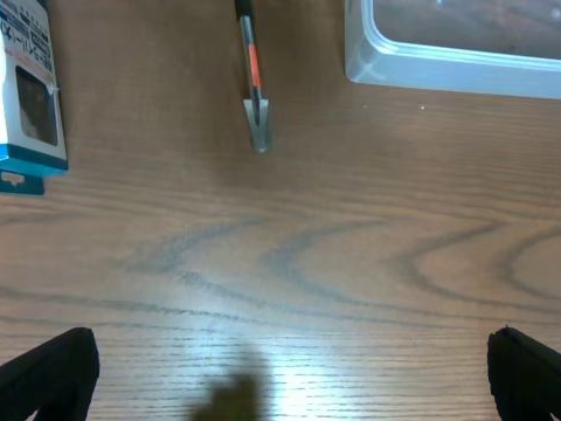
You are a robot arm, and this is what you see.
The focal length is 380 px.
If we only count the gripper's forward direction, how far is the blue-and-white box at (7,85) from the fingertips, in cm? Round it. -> about 16 cm
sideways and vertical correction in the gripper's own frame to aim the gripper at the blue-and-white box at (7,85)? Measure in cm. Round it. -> left by 18 cm, then up by 4 cm
